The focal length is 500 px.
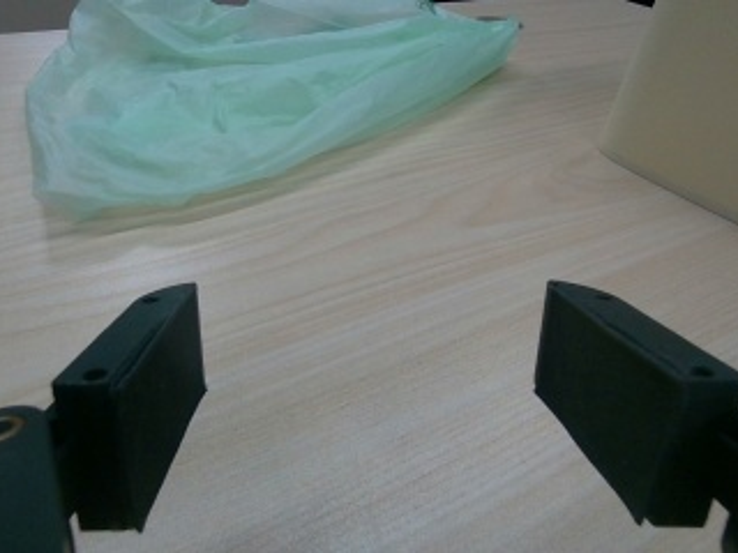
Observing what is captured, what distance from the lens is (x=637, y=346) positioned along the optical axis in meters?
0.078

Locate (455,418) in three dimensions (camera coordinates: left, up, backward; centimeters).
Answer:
(-2.7, -4.5, -16.1)

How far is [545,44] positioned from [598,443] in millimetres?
482

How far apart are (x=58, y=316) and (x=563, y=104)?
0.348 meters

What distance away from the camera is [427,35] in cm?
34.8

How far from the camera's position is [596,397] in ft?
0.283

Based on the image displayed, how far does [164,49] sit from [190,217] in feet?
0.583

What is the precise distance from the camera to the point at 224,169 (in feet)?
0.792

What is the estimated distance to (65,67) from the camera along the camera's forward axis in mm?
305

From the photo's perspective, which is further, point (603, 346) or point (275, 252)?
point (275, 252)

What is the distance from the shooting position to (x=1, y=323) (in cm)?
16.5

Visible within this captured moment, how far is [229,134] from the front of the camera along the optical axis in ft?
0.854

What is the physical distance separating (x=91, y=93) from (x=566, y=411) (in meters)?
0.312

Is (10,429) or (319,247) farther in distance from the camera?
(319,247)

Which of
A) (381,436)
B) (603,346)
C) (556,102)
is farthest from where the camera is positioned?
(556,102)

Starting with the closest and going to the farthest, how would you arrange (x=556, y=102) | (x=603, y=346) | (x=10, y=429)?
(x=10, y=429)
(x=603, y=346)
(x=556, y=102)

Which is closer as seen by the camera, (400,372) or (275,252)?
(400,372)

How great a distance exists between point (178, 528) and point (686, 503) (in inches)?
4.39

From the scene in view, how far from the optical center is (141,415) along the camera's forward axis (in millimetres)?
71

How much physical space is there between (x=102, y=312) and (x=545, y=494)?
0.157 meters

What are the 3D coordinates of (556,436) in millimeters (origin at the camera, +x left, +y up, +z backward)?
(-58, -50, -161)

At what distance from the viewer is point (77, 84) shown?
297 mm

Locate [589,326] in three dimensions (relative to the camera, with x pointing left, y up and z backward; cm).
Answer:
(-3.7, -0.8, -8.8)

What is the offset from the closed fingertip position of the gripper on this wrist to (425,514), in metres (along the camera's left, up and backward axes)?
(-0.014, -0.057, -0.023)

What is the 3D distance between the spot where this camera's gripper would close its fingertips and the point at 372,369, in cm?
6.2

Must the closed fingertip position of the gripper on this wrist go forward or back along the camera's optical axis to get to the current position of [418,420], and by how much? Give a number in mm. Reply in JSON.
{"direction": "forward", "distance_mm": 44}

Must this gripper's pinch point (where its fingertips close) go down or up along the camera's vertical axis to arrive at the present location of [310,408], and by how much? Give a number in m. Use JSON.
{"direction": "down", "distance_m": 0.034}
